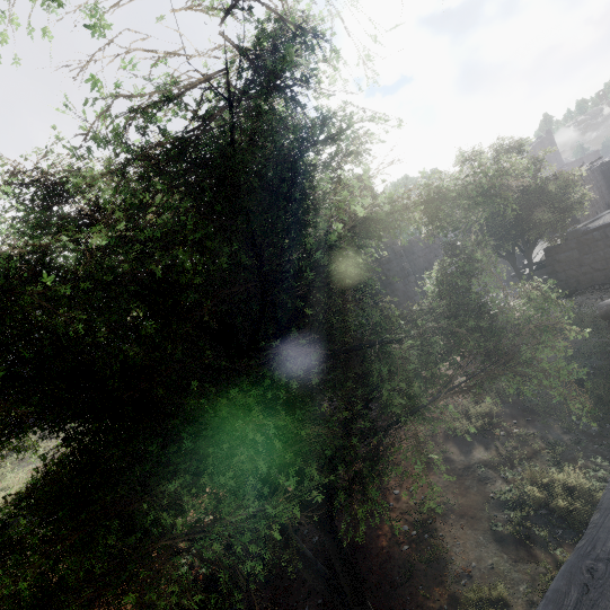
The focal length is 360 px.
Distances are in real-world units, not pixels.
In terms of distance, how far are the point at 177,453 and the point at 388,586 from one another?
4.86 metres

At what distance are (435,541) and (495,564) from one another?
94 centimetres

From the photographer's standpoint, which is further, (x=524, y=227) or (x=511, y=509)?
(x=524, y=227)

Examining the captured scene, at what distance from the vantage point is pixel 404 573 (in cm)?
542

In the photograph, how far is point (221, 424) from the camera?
2.82m

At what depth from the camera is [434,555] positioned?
18.9 feet

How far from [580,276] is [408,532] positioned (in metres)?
14.5

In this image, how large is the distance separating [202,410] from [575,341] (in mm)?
12355

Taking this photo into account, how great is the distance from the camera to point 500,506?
618 centimetres

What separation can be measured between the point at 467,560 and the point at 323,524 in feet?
9.59

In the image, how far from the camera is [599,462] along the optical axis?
6.38 meters

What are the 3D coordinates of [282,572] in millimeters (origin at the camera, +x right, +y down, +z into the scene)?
(-370, 4714, 6372)

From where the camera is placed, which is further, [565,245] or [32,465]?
[32,465]

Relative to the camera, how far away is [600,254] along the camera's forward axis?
1422 centimetres

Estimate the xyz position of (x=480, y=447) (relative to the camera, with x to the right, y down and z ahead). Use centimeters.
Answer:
(380, 306, 751)

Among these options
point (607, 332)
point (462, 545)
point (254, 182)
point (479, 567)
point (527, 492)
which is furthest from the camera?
point (607, 332)

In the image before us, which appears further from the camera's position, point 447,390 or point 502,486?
point 502,486

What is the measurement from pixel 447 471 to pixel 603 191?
30938 mm

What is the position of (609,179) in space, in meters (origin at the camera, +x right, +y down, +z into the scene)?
(24.63, -10.08, 27.62)

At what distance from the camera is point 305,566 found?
4.72m

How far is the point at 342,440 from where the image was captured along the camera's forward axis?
11.3 ft

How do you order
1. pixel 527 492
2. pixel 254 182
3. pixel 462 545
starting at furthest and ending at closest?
pixel 527 492 → pixel 462 545 → pixel 254 182

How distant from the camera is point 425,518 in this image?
21.2 feet
